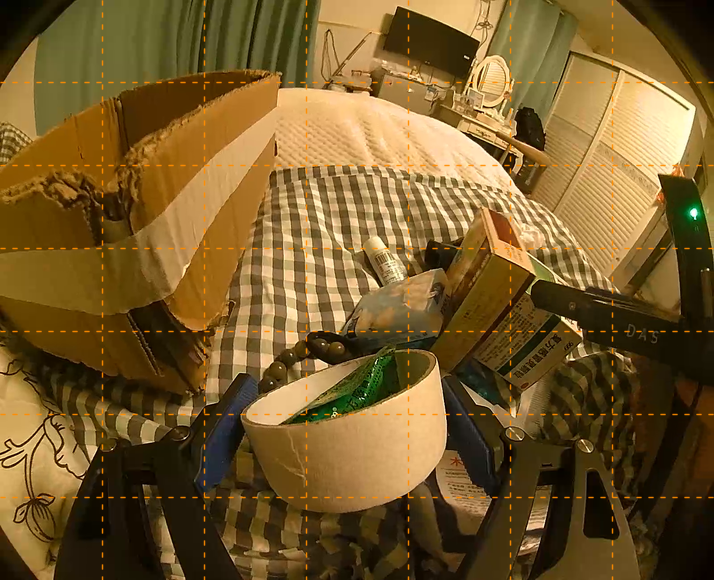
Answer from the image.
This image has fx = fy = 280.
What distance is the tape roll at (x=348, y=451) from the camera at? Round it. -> 6 centimeters.
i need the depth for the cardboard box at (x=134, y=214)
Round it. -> 5 centimeters.
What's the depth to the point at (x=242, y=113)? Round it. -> 12 centimeters.
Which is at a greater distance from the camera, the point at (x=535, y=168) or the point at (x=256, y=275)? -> The point at (x=535, y=168).
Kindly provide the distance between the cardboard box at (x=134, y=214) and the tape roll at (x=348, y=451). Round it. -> 8 centimeters.
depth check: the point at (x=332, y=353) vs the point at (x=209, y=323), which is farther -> The point at (x=332, y=353).
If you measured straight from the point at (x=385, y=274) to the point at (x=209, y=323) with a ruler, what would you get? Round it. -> 16 centimeters.
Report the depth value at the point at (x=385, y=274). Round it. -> 24 centimeters.
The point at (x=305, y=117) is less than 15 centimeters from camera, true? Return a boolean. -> False
